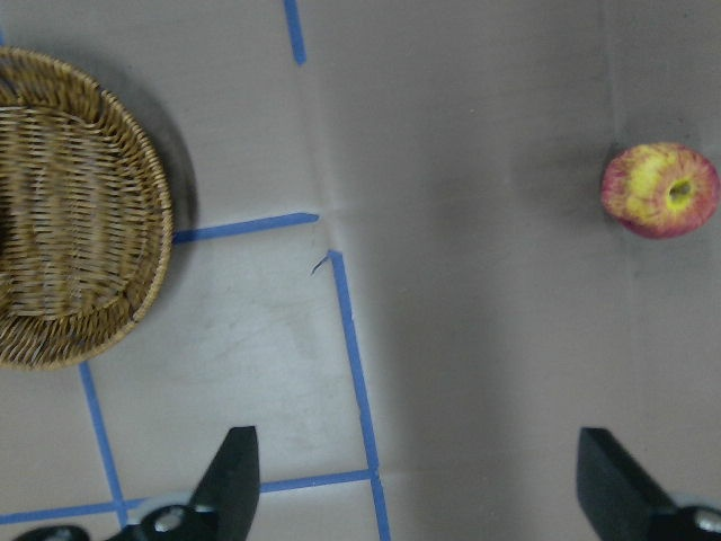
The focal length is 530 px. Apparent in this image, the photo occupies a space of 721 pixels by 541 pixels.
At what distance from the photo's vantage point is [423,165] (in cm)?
42.2

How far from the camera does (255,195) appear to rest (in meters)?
0.429

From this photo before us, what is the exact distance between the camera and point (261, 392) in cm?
46.2

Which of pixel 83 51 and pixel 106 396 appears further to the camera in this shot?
pixel 106 396

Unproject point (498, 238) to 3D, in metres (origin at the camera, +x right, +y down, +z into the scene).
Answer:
(0.105, -0.026, 0.432)

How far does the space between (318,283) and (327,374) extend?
8.1 centimetres

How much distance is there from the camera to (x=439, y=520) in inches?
18.95

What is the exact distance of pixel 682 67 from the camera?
0.403m

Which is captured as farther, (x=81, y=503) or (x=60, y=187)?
(x=81, y=503)

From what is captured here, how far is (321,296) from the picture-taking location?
0.444 meters

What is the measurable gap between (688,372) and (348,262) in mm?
307

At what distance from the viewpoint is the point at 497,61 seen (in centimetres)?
40.5

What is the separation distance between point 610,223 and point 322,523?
0.366 meters

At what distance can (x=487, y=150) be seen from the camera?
419 mm

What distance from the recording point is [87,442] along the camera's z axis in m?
0.474

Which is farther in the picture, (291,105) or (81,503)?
(81,503)

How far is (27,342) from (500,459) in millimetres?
416

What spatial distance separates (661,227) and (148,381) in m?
0.430

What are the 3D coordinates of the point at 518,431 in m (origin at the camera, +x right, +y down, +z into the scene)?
(0.131, 0.142, 0.463)

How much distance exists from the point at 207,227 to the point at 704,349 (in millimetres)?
432

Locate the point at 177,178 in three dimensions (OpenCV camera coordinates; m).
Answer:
(-0.157, -0.074, 0.427)
